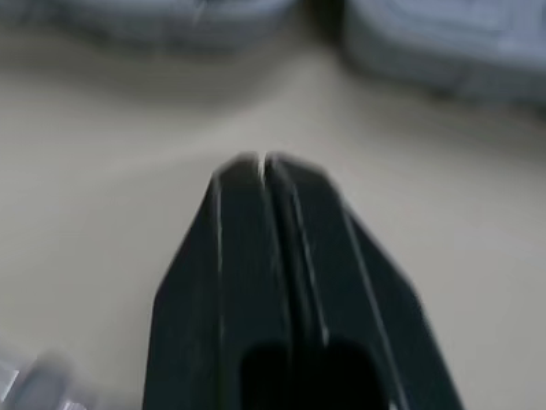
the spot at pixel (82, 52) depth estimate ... 5 inches
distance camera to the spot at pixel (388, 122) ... 5 inches
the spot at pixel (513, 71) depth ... 5 inches
